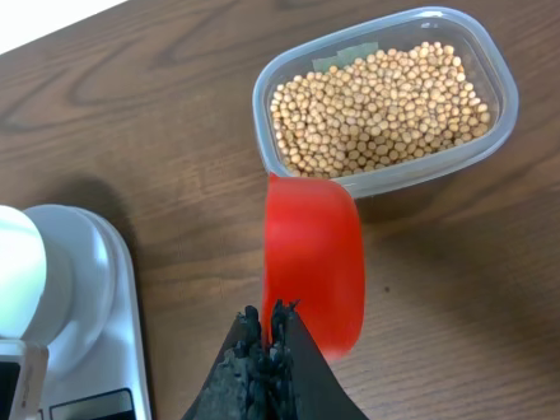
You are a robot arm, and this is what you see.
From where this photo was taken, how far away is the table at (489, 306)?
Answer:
Its depth is about 0.284 m.
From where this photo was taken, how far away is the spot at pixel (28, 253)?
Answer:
Its depth is about 0.318 m.
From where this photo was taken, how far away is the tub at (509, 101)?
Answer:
Its depth is about 0.250 m.
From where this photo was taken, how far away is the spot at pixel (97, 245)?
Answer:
Its depth is about 0.314 m.
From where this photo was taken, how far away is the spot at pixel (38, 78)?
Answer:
Its depth is about 0.442 m.
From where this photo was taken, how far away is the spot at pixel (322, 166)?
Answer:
Its depth is about 0.281 m.
